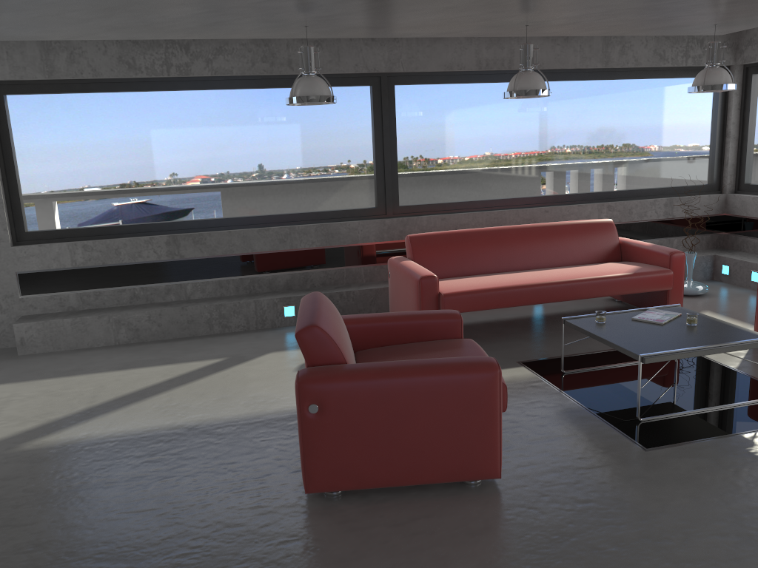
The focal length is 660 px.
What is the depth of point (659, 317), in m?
4.817
